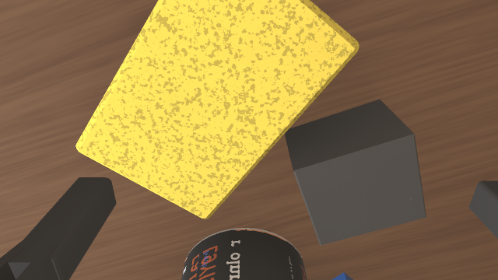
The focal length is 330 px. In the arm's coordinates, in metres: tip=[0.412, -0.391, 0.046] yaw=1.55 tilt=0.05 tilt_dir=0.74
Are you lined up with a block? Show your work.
Block: at (357, 172)
Spot straight below the gripper: (280, 138)
Offset right in the image ≈ 0.027 m
Offset up in the image ≈ -0.008 m
Image right, in the arm's axes = (cos(yaw), sin(yaw)) = (cos(1.55), sin(1.55)) = (0.021, 1.000)
Image up, in the arm's axes = (-sin(yaw), cos(yaw)) = (-1.000, 0.021)
Move = offset right · image right + offset up · image up = 0.027 · (0.021, 1.000) + (-0.008) · (-1.000, 0.021) = (0.009, 0.027) m
Target = tip + move = (0.412, -0.391) + (0.009, 0.027) = (0.421, -0.364) m
Length of the move = √(0.009² + 0.027²) = 0.028 m
Lined up (within 0.02 m)? 0.028 ≥ 0.02, so no
